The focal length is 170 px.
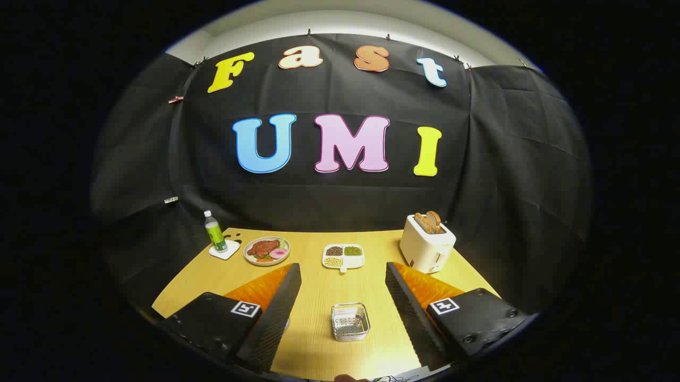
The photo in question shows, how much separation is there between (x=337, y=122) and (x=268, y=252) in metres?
0.733

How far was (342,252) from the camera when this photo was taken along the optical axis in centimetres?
65.2

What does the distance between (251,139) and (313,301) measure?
0.836 metres

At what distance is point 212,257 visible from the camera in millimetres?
553

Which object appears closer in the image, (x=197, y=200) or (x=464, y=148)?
(x=197, y=200)

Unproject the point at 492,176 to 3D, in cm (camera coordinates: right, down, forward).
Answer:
(91.9, -15.1, 78.0)

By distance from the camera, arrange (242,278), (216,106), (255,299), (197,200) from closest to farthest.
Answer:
(255,299) < (242,278) < (216,106) < (197,200)

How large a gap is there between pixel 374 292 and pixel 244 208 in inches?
31.29

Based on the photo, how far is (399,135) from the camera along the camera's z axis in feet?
2.661

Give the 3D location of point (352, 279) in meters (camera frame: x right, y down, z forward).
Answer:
(0.027, 0.306, 0.516)

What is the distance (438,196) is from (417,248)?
1.897ft

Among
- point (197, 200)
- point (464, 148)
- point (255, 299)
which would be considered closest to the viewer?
point (255, 299)

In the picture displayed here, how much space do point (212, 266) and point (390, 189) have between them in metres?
0.944

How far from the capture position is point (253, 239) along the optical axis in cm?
76.4

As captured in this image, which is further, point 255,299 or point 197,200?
point 197,200

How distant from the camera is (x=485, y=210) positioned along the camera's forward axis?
2.726 ft

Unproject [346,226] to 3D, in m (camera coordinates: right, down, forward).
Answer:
(0.012, 0.176, 0.936)

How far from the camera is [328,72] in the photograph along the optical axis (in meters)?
0.662

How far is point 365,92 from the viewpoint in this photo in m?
0.721

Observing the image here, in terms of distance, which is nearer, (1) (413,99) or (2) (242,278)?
(2) (242,278)

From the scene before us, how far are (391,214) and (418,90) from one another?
84.7 centimetres

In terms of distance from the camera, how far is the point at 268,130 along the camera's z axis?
2.393 feet

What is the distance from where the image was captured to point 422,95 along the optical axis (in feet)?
2.450
